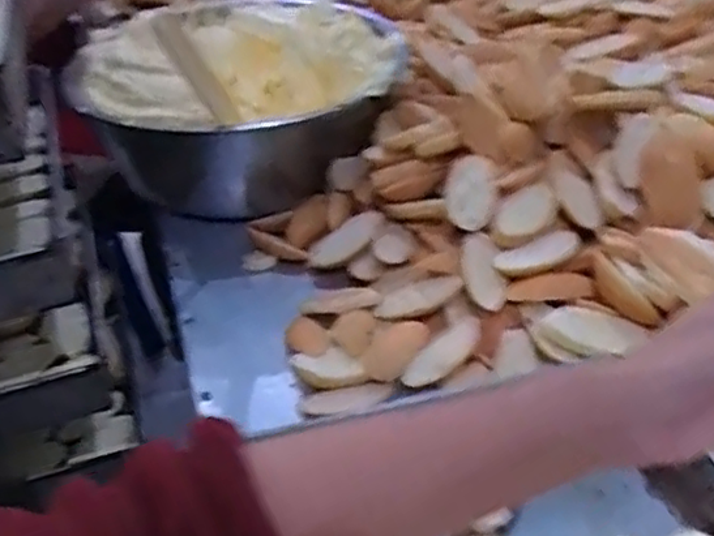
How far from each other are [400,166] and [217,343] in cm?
24.8

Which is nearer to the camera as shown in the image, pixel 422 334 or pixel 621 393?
pixel 621 393

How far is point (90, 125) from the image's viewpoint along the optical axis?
90.3 cm

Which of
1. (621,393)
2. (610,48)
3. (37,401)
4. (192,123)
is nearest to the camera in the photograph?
(621,393)

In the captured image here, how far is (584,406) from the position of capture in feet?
1.23

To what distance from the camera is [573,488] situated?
1.873ft

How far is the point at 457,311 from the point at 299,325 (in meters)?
0.14

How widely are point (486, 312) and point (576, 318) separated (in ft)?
0.24

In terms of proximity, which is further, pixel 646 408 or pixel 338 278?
pixel 338 278

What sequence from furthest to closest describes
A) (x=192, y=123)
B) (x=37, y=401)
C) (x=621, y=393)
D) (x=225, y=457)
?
(x=192, y=123) > (x=37, y=401) > (x=621, y=393) > (x=225, y=457)

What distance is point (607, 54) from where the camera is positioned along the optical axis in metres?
1.12

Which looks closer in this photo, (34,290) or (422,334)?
(34,290)

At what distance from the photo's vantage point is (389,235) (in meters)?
0.80

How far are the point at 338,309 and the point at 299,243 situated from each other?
145 mm

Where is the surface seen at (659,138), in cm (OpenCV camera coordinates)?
(26.7, -11.3, 71.9)

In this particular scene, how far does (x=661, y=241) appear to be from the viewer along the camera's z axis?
62.5 centimetres

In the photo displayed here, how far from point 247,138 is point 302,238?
0.377 feet

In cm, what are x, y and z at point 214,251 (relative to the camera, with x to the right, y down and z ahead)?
(-15.1, -1.8, 85.2)

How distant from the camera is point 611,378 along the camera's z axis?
37.8cm

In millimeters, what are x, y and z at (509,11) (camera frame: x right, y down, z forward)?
(221, -372, 1192)

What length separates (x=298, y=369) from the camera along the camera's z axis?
0.67 metres

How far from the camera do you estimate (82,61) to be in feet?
3.05

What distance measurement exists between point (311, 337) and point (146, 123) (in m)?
0.30
